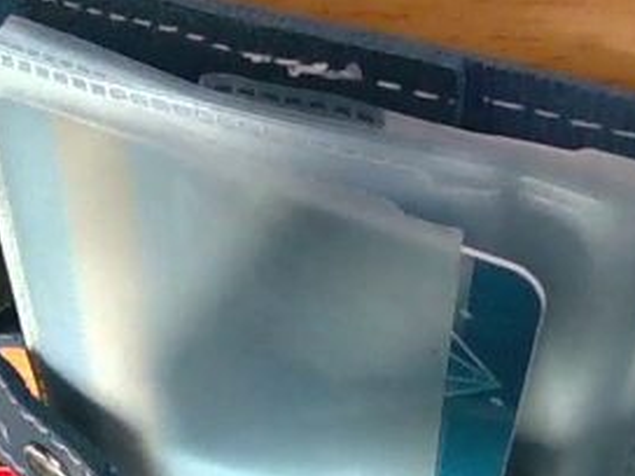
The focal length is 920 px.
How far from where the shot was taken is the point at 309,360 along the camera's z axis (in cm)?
8.4

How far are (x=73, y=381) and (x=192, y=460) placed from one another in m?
0.017

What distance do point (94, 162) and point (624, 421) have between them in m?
0.051

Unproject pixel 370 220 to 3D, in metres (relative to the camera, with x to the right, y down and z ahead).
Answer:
(0.004, -0.001, 0.072)

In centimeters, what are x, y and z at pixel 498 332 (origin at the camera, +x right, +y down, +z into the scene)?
(1.4, 0.7, 7.1)

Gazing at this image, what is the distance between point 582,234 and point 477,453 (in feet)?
0.077

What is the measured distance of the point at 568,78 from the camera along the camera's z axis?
2.68 inches

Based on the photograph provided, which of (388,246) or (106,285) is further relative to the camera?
(106,285)

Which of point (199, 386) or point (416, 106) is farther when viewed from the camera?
point (199, 386)

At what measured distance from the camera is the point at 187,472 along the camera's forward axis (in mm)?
107

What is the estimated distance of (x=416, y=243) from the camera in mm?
71

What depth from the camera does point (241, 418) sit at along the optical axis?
9.5 centimetres

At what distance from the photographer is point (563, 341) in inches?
2.91

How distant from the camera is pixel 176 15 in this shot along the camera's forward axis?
0.079 meters

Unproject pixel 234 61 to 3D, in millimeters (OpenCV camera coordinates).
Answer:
(-7, -15, 78)

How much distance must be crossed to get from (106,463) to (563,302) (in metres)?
0.066

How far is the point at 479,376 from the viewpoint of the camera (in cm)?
7.5

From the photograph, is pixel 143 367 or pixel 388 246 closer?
pixel 388 246

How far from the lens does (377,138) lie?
71 mm

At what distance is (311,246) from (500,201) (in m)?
0.016
